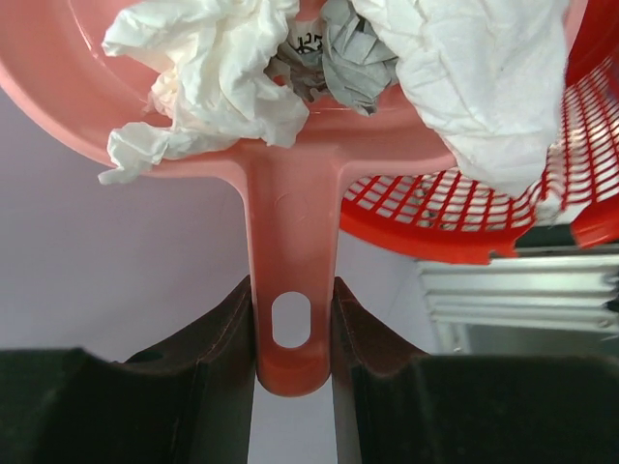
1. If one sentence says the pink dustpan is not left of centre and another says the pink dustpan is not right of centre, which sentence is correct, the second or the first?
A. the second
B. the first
A
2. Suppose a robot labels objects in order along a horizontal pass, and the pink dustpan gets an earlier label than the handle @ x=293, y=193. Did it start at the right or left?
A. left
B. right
A
